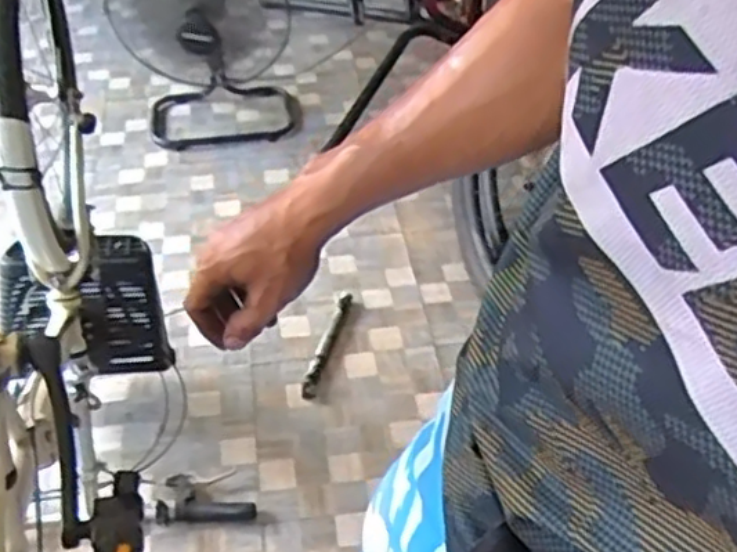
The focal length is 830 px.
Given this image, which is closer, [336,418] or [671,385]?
[671,385]

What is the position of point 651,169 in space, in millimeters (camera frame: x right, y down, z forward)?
(85, -31, 257)

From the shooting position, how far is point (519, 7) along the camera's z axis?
489 mm

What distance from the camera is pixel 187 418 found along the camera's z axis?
5.265 feet

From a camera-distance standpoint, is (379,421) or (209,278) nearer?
(209,278)

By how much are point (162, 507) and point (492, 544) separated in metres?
1.17

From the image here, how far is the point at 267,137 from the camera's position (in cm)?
236.4

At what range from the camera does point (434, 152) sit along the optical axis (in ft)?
1.78

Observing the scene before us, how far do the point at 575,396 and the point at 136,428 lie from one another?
1420 millimetres

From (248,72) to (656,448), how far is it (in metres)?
2.34

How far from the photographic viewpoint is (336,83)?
258.6 centimetres

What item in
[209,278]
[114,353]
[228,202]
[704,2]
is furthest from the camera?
[228,202]

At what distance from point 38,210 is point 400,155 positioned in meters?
0.81

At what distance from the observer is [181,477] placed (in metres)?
1.50

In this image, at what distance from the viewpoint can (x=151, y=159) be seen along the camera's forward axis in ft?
7.71

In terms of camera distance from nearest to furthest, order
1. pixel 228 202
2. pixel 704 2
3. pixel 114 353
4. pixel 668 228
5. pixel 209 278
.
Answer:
1. pixel 704 2
2. pixel 668 228
3. pixel 209 278
4. pixel 114 353
5. pixel 228 202

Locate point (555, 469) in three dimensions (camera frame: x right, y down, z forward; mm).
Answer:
(81, 85, 362)

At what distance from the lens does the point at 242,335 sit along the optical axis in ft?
2.08

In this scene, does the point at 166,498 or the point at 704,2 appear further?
the point at 166,498

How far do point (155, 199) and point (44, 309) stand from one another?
3.296 feet

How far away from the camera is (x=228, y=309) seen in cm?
64.3

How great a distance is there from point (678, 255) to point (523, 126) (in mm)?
276

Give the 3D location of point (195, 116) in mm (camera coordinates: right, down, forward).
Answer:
(-513, -464, 2469)
